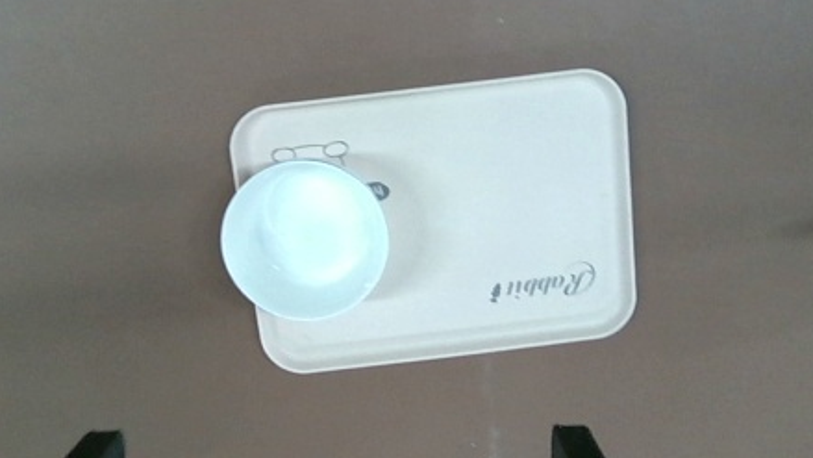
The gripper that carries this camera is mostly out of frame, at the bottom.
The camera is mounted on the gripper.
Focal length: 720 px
how far do the fingers have to go forward to get to the light blue cup
Report lengths in metres. -> 0.393m.
